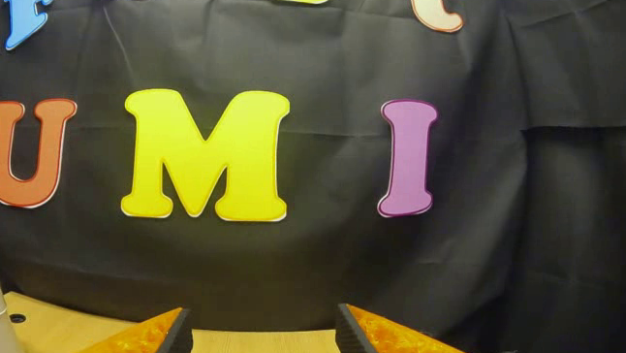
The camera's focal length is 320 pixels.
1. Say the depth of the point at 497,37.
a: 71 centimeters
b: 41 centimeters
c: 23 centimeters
a
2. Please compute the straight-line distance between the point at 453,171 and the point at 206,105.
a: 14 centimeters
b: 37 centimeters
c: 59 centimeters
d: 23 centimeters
c
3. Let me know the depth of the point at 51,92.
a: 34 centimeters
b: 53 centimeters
b
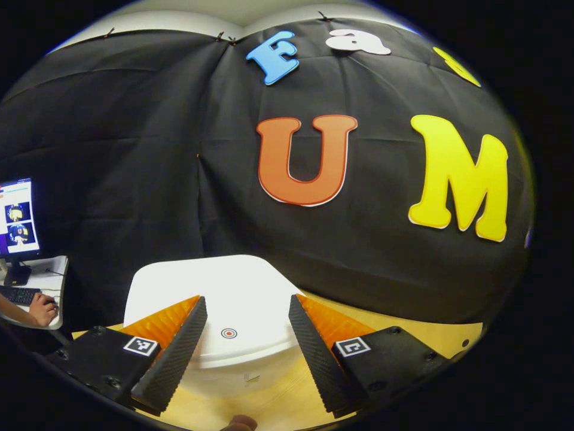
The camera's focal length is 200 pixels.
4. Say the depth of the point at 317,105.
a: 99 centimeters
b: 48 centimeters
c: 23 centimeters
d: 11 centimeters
b
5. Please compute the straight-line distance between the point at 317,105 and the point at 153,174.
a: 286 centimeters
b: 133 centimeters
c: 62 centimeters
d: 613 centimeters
c
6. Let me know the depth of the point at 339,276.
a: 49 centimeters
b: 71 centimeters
a
